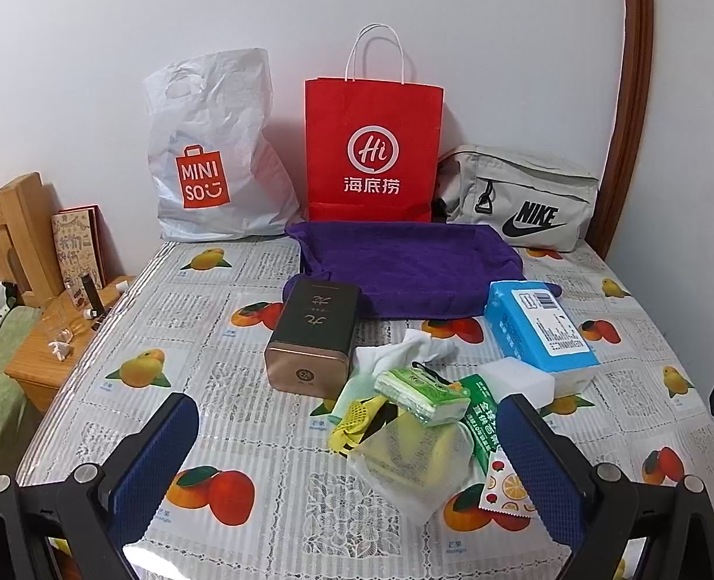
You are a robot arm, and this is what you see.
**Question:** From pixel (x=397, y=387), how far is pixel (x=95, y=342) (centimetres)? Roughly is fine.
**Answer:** 39 cm.

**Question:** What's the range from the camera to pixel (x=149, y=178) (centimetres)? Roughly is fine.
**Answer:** 68 cm.

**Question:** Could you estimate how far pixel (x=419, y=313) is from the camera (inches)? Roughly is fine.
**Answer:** 18 in.

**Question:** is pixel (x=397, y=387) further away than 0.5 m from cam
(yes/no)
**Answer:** No.

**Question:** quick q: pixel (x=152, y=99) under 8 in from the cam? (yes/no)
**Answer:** No.

